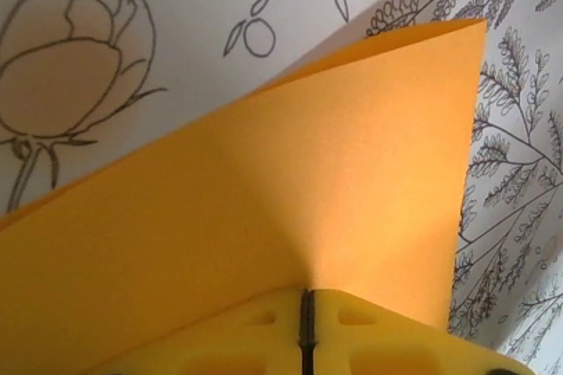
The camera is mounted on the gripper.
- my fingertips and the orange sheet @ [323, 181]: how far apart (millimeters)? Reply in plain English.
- The orange sheet @ [323, 181] is located 26 mm from the end effector's fingertips.
